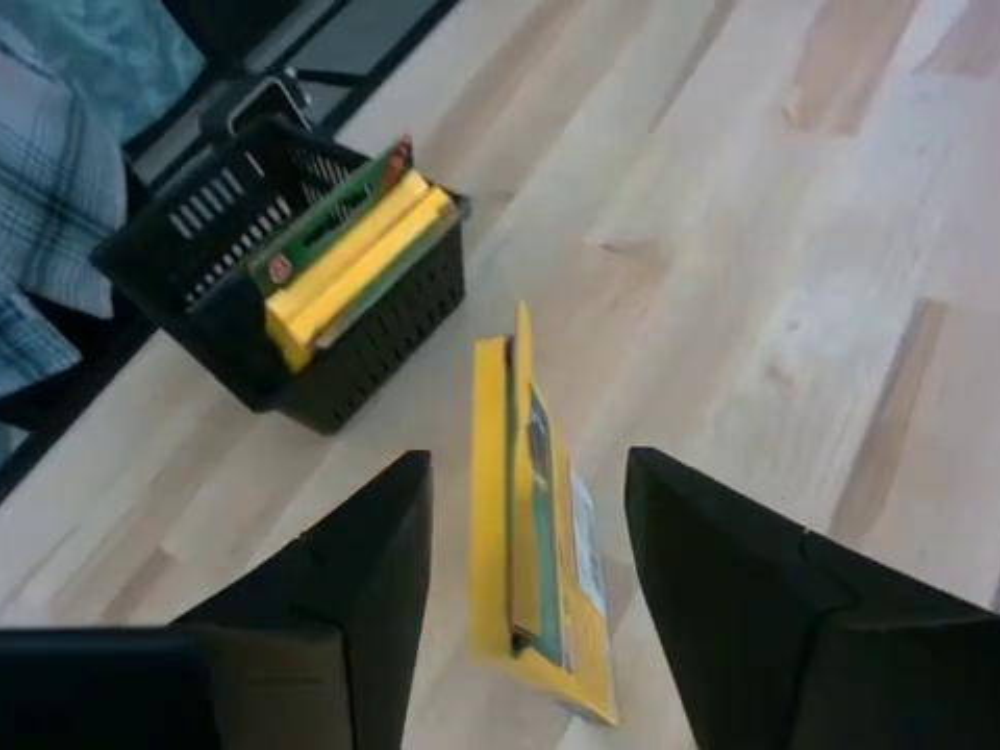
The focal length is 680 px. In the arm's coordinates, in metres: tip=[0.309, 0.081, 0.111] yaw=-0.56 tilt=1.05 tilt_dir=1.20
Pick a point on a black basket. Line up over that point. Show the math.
Black basket: at (386, 330)
Spot straight below the gripper: (641, 677)
Gap right in the image ≈ -0.077 m
Gap up in the image ≈ 0.124 m
Image right, in the arm's axes = (cos(yaw), sin(yaw)) = (cos(-0.56), sin(-0.56)) = (0.847, -0.531)
Image up, in the arm's axes = (-sin(yaw), cos(yaw)) = (0.531, 0.847)
Move = gap right · image right + gap up · image up = -0.077 · (0.847, -0.531) + 0.124 · (0.531, 0.847) = (0.001, 0.146) m
New position = tip + move = (0.309, 0.081) + (0.001, 0.146) = (0.310, 0.227) m
Length of the move = √(0.001² + 0.146²) = 0.146 m
Already lined up (within 0.02 m)? 0.146 ≥ 0.02, so no
